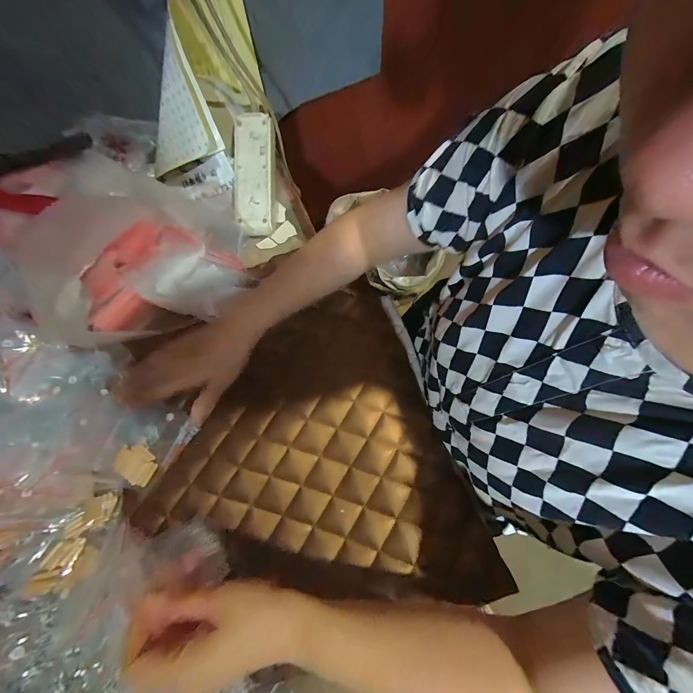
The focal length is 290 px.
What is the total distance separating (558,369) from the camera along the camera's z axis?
22.4cm

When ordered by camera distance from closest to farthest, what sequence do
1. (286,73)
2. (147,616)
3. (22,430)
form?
1. (147,616)
2. (22,430)
3. (286,73)

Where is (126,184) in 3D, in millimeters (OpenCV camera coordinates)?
(-305, -224, 404)

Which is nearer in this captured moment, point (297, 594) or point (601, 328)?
point (601, 328)

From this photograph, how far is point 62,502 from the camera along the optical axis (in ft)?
1.23

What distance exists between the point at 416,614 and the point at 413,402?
0.22 metres

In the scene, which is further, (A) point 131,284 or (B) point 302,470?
(A) point 131,284

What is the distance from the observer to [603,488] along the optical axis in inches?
7.99

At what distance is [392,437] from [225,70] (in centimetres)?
61.2

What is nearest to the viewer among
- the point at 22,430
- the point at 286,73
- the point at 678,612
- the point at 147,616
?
the point at 678,612

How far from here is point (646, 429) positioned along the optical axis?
0.17 m

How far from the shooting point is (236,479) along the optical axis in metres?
0.38

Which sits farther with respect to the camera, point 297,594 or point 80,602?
point 80,602

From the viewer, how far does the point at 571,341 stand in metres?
0.21

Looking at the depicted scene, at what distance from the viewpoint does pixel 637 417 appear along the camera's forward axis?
0.600 feet

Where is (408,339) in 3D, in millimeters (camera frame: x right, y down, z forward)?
(96, -12, 450)

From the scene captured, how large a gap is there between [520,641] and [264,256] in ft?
1.74

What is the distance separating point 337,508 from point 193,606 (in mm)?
173

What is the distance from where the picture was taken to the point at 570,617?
234mm

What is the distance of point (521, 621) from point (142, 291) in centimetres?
58.8

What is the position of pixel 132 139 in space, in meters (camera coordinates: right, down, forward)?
(-0.349, -0.338, 0.476)

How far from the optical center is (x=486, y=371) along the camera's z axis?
284 millimetres

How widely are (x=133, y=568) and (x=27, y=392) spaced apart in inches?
11.38
